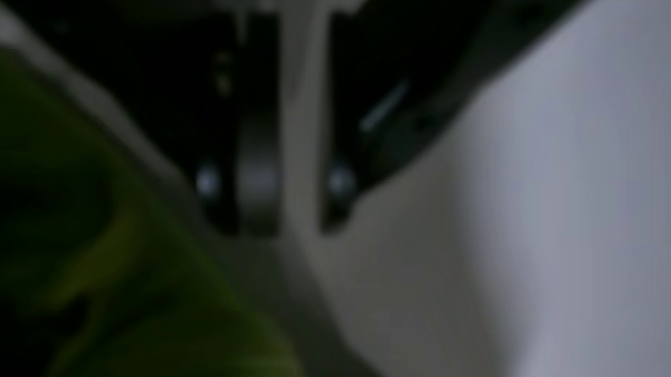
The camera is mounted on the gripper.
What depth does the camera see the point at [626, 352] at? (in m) 0.167m
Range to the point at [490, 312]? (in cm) 16.2cm
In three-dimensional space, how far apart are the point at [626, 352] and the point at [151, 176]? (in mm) 146mm
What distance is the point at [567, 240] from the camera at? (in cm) 16.3cm
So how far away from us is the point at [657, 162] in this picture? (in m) 0.165m
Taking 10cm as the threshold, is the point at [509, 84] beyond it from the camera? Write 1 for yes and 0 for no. 1
